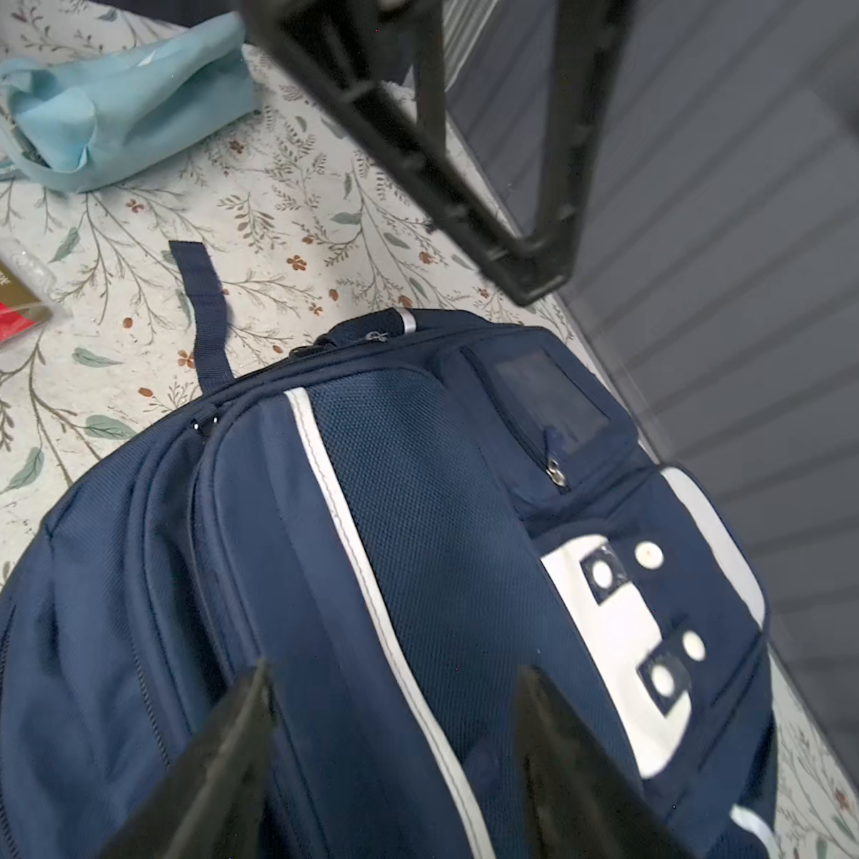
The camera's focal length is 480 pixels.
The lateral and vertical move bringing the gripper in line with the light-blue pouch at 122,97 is 17.2 cm left and 12.0 cm up.
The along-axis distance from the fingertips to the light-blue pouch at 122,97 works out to 30.0 cm.
